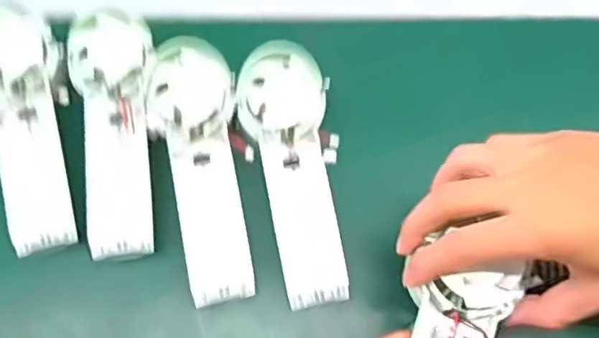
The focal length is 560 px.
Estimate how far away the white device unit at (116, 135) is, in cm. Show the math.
Edge pixels: (106, 9), (128, 257)
True size ≈ 17.6 cm
Apparent size = √((128 − 106)² + (257 − 9)²) = 249 px
Distance from the camera = focal length × true size / apparent size = 560 × 17.6 / 249 = 39.6 cm
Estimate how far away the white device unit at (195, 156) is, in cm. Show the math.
Edge pixels: (182, 36), (211, 305)
True size ≈ 18.9 cm
Apparent size = √((211 − 182)² + (305 − 36)²) = 271 px
Distance from the camera = focal length × true size / apparent size = 560 × 18.9 / 271 = 39.1 cm
